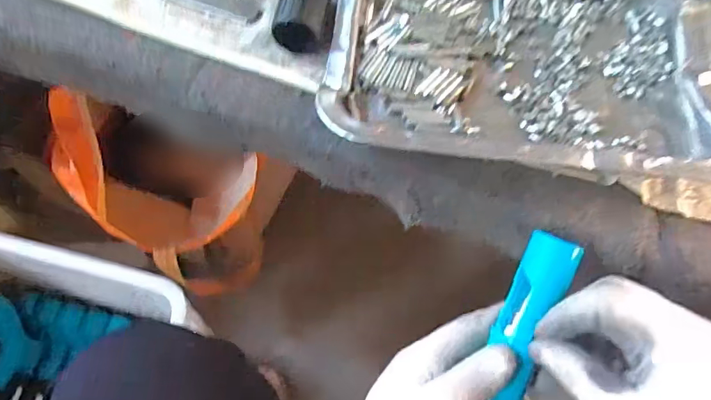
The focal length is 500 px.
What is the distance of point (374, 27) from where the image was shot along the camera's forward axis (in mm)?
348

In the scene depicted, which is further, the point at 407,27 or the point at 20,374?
the point at 20,374

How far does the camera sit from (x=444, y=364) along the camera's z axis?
29.1 centimetres

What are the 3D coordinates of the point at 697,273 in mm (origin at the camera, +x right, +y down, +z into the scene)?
(200, 43, 287)

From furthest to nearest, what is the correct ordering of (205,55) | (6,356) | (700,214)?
(6,356), (205,55), (700,214)

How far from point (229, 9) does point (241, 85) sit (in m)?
0.07

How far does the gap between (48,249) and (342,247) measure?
0.50 m

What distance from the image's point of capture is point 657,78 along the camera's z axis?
33.7 cm

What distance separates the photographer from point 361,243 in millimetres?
964

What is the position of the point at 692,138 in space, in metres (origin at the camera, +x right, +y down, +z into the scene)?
(0.213, -0.039, 0.309)

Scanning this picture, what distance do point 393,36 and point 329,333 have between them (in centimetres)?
69.8

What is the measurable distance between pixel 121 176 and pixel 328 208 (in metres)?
0.38

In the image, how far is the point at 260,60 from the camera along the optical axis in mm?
343

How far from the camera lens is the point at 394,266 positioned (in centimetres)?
97.8

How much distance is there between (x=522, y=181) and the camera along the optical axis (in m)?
0.31

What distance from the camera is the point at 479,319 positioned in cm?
30.6

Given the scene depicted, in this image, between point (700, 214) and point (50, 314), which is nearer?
point (700, 214)

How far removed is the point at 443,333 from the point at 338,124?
0.14 meters

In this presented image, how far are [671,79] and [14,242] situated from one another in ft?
2.21

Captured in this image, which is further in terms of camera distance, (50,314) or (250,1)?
(50,314)

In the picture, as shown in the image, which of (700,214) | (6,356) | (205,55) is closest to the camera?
(700,214)

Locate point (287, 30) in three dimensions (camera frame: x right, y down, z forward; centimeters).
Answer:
(-4.6, -11.5, 33.6)

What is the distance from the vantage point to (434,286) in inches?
38.68
